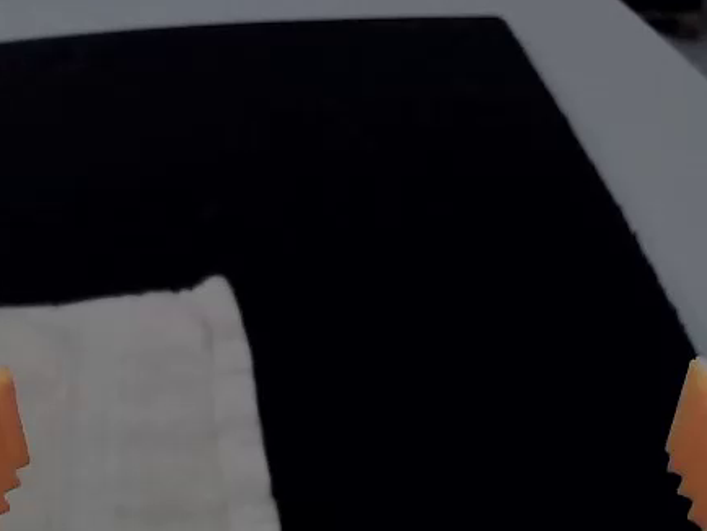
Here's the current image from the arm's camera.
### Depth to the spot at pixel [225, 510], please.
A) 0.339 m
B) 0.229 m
A) 0.339 m

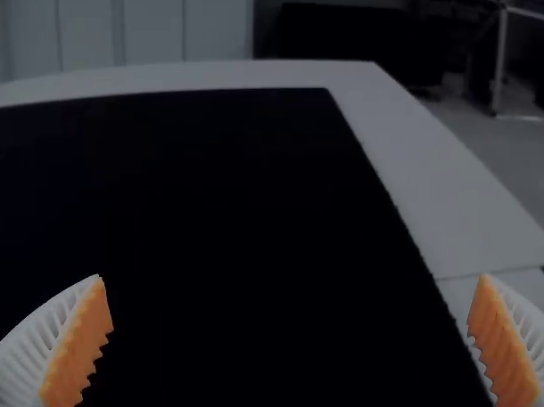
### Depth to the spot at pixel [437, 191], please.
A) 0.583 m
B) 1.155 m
A) 0.583 m

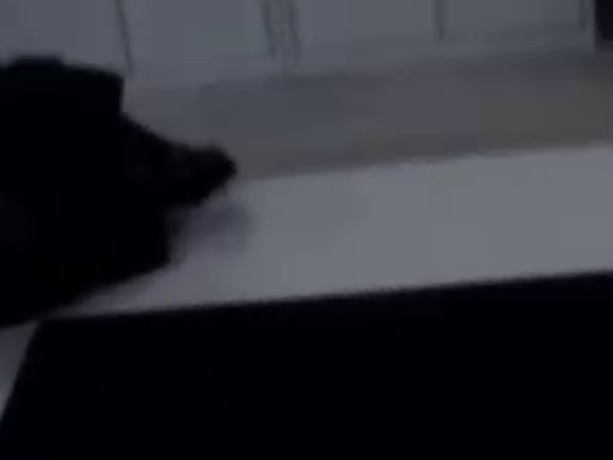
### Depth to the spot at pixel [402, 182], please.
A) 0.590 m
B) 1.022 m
B) 1.022 m

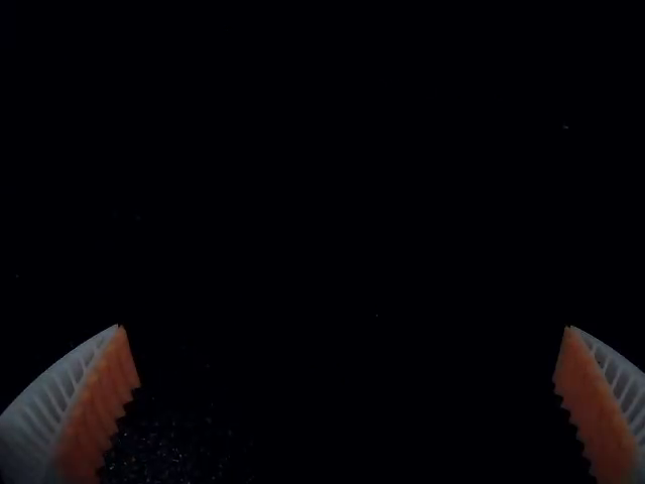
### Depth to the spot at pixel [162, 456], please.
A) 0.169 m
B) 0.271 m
A) 0.169 m

